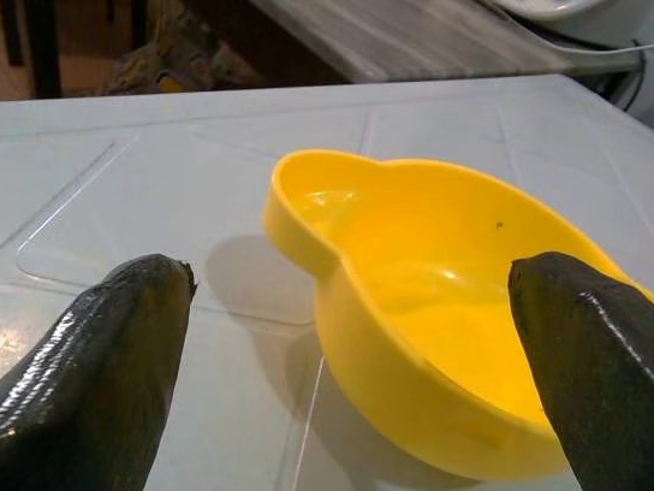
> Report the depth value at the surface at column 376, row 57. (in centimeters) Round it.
39 centimeters
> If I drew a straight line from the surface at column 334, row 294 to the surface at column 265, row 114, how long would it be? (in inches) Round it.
7 inches
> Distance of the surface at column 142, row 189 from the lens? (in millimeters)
199 millimeters
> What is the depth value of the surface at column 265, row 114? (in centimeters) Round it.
27 centimeters
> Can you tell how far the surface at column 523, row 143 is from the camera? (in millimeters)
358 millimeters
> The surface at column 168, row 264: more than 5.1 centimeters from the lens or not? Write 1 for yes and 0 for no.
1
